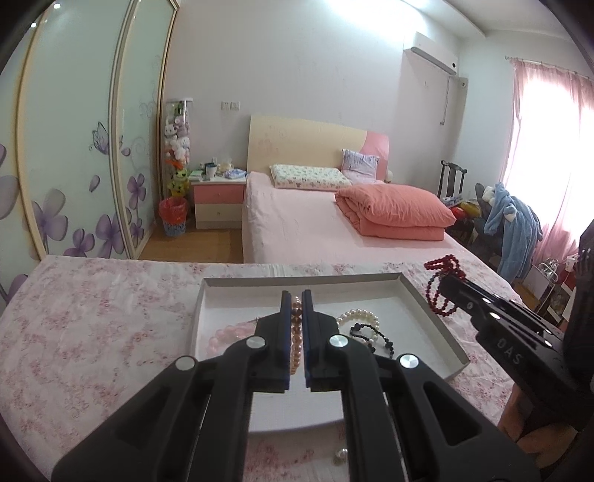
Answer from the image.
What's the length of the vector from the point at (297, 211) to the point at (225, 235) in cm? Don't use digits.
Eighty-one centimetres.
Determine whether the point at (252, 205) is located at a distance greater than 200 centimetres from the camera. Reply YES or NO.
NO.
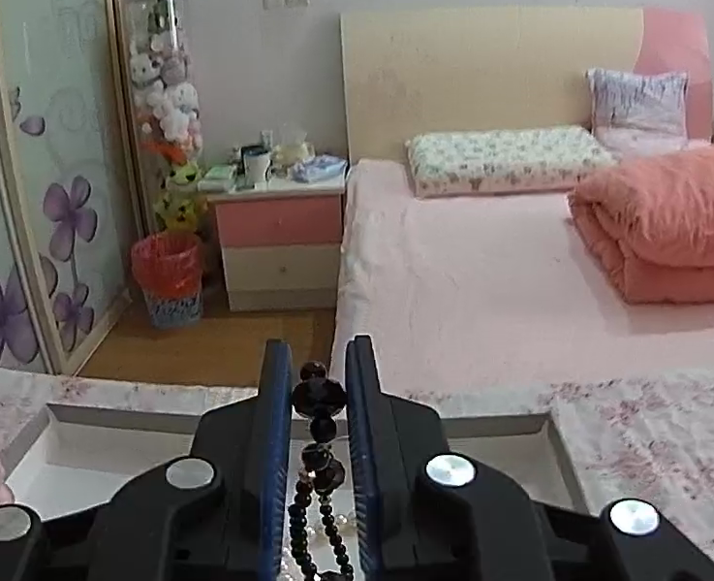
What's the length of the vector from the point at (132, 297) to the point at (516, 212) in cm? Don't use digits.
One hundred forty-nine centimetres.
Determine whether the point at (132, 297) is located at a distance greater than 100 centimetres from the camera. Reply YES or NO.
YES.
